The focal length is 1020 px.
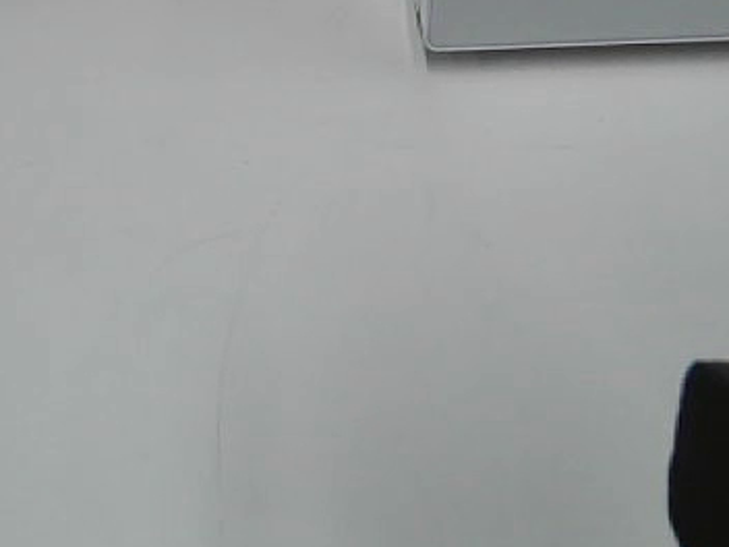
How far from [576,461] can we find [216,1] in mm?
339

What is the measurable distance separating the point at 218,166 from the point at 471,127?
0.13m

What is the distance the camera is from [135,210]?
0.48 metres

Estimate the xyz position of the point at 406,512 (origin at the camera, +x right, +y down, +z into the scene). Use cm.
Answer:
(1.5, 8.8, 38.5)

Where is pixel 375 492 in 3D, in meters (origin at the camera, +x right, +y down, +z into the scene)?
(0.004, 0.082, 0.390)

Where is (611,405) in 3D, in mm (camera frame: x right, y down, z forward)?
(96, 51, 415)

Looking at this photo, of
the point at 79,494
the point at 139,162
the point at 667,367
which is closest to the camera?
the point at 79,494

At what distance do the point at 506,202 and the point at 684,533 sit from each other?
36.6 cm

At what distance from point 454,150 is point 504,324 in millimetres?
107

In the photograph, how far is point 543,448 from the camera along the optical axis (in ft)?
1.32

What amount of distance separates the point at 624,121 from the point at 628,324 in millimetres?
125

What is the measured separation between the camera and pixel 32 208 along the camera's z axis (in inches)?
18.98

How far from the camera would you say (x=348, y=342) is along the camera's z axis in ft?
1.42

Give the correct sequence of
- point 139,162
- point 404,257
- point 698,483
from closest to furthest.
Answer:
point 698,483 < point 404,257 < point 139,162

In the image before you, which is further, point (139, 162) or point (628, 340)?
point (139, 162)

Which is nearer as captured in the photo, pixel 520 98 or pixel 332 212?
pixel 332 212

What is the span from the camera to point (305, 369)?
0.42m

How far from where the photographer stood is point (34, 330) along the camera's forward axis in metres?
0.44

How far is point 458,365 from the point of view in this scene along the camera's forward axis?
0.43 meters

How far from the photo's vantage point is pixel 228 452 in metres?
0.40

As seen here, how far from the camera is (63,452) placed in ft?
1.31

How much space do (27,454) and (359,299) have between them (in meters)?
0.15

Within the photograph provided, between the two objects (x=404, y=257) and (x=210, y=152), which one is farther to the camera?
(x=210, y=152)
